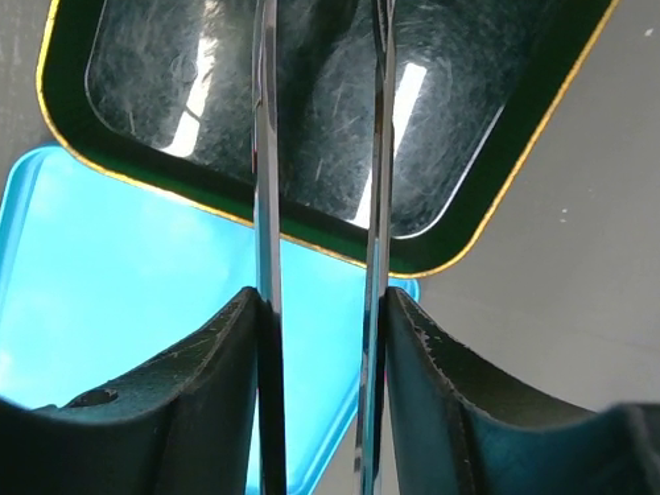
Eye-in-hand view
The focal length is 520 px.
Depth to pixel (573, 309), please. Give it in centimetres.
27.3cm
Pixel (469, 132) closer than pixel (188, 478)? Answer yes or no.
No
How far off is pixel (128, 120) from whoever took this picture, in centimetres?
20.7cm
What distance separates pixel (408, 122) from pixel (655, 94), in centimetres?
11.3cm
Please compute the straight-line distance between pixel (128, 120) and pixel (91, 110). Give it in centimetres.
1.4cm
